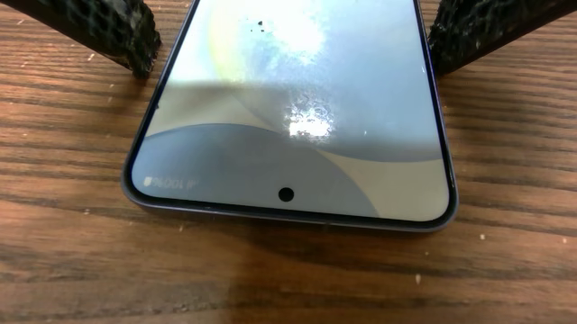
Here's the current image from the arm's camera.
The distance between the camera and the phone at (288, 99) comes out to three inches.
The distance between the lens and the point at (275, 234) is three inches.
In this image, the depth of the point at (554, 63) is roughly four inches.
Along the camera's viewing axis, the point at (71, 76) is four inches out.
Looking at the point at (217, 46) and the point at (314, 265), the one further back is the point at (217, 46).
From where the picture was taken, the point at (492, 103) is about three inches away.
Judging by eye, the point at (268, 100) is three inches from the camera.
